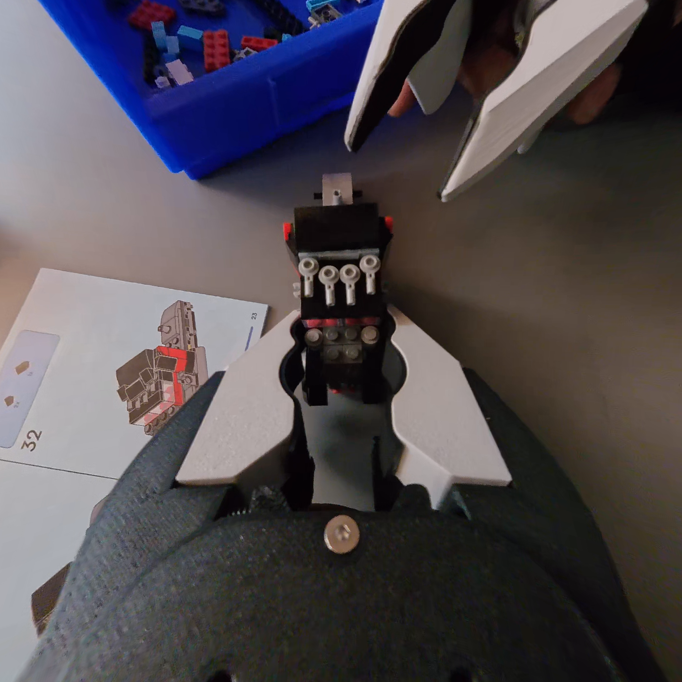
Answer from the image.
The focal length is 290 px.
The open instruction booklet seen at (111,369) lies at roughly 0.144 m from the camera.
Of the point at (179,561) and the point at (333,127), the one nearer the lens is the point at (179,561).
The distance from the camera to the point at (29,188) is 0.170 m.
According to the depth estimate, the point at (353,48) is 0.148 m from the camera.
